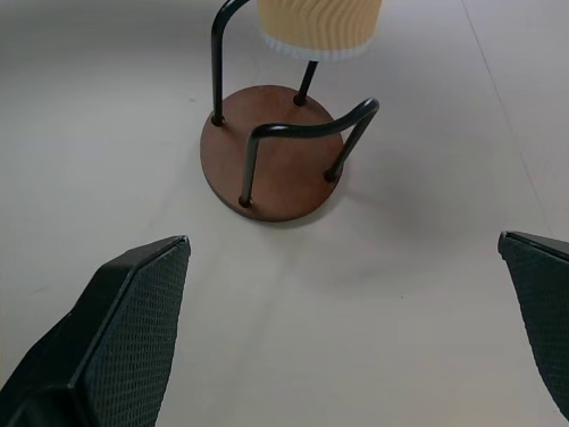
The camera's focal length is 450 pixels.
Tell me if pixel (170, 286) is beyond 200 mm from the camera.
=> no
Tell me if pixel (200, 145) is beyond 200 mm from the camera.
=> yes
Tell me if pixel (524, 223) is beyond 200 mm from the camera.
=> yes
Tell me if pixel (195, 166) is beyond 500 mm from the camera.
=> no
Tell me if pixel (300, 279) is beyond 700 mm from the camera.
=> no
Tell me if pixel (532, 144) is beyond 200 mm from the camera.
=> yes
